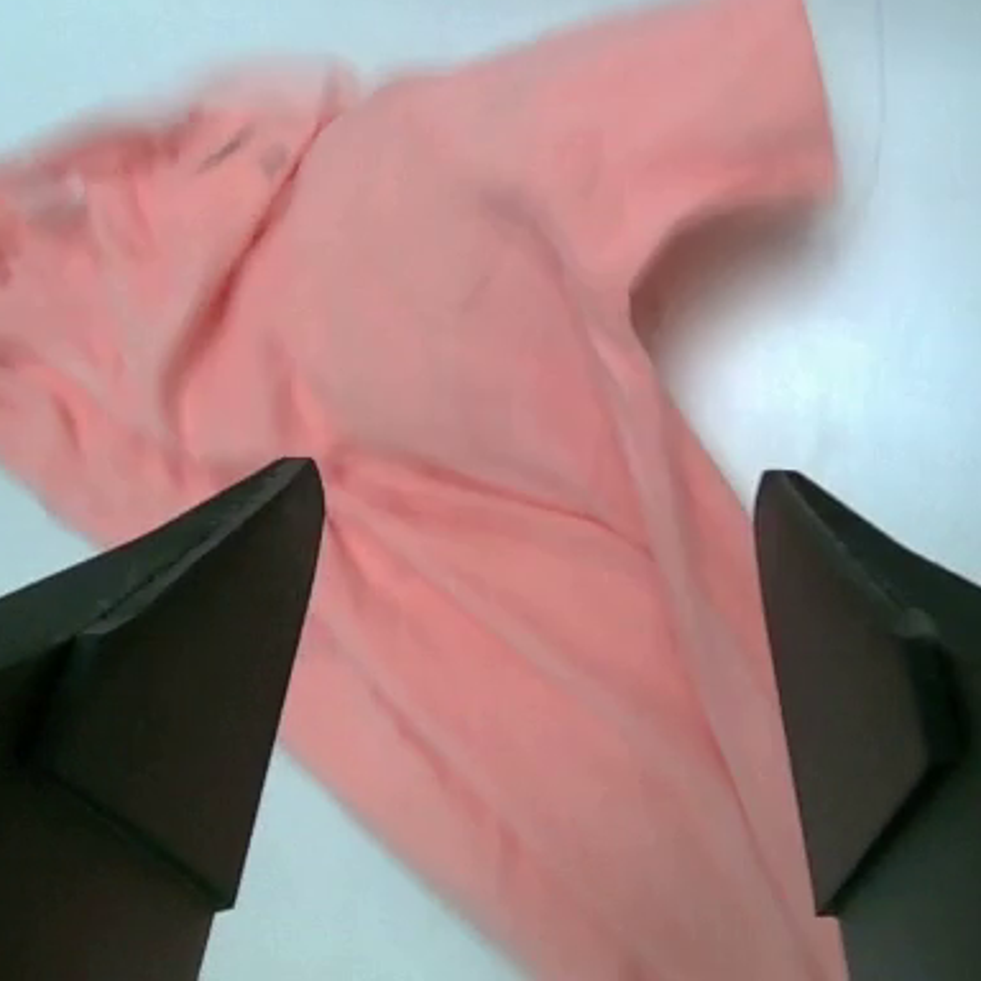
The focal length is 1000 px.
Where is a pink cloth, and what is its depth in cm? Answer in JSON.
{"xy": [376, 284], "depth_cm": 44.3}
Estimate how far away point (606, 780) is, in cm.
38.0
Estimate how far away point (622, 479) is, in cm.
40.5
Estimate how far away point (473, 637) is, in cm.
40.1
